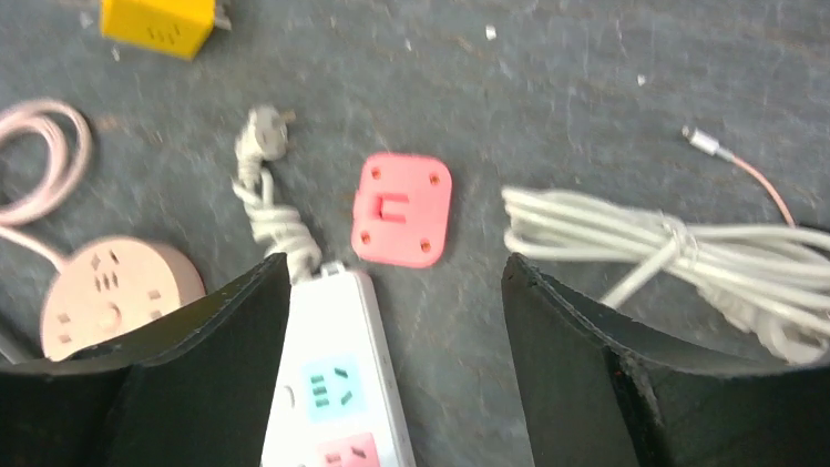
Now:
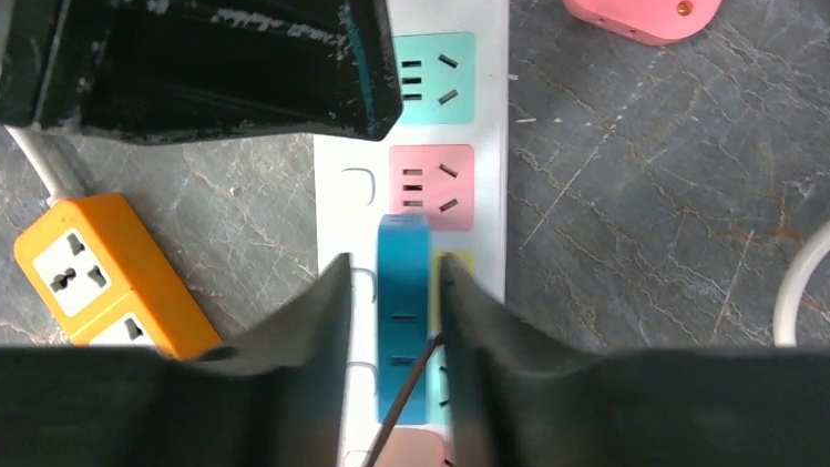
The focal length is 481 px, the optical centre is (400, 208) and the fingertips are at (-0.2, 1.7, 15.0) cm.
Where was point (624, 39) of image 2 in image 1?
[402, 267]
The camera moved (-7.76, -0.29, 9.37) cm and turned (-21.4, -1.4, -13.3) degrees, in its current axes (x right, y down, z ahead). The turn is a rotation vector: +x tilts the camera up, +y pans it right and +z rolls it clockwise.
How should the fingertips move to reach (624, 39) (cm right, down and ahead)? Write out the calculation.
Same point in image 1: (402, 267)
Lens distortion: small
Corrected for the turn = (402, 267) rotated by (21.4, 1.4, 13.3) degrees = (421, 86)
Parallax in x = 421 − 624 = -203 px
Pixels from centre = 421 − 400 = 21 px
Depth = (focal length × move right − pixels from centre × move ahead) / parallax = (481 × (-7.76) − 21 × 9.37) / (-203) = (-3732.56 − 196.77) / (-203) = -3929.33 / (-203) = 19.4 cm
Right of the camera = (x − centre x) × depth / focal length = (624 − 400) × 19.4 / 481 = 9.0 cm
Down from the camera = (y − centre y) × depth / focal length = (39 − 208) × 19.4 / 481 = -6.8 cm
Offset = (right, down, depth) − fingertips = (9.0, -6.8, 19.4) − (-0.2, 1.7, 15.0) = (9.2, -8.5, 4.4) cm
Would the fingertips close on that exact spot? no
